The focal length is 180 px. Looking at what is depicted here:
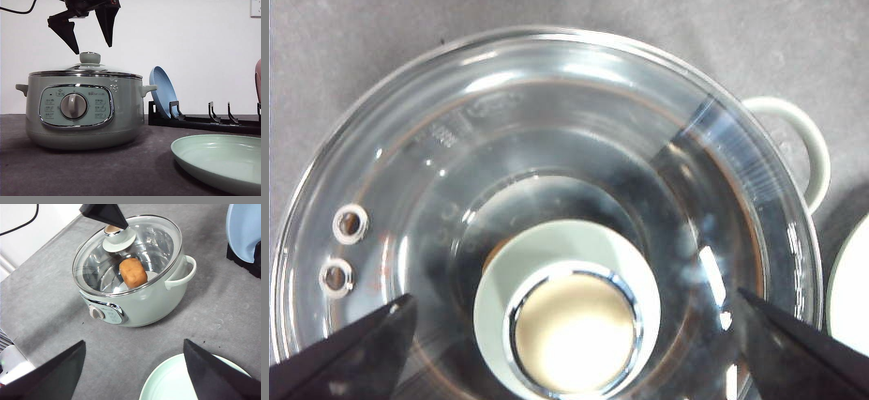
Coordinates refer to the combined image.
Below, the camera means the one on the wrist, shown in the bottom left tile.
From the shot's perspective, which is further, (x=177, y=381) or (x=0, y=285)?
(x=0, y=285)

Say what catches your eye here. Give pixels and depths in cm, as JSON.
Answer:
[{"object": "orange-brown potato", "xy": [132, 272], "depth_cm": 40.0}, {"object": "steamer", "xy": [163, 296], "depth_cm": 34.4}, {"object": "green plate", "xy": [180, 383], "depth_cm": 32.7}]

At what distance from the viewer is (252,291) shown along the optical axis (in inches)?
15.60

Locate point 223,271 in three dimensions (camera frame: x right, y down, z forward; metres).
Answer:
(0.216, -0.071, 0.448)

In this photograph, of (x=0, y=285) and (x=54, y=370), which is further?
(x=0, y=285)

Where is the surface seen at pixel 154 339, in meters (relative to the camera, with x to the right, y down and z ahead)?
(0.045, 0.081, 0.400)

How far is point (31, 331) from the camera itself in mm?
525

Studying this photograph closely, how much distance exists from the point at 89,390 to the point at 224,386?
357 millimetres

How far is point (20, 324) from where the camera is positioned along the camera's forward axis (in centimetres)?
55.6

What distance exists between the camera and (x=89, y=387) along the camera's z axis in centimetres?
38.1

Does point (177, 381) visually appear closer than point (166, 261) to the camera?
Yes

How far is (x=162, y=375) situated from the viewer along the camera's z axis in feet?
1.106

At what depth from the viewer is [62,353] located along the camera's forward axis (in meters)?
0.104

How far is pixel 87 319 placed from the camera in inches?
19.29

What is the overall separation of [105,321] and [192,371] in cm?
30.0

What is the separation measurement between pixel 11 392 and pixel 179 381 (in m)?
0.310

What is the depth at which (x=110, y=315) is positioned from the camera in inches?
14.29

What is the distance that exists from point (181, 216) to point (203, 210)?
0.238ft
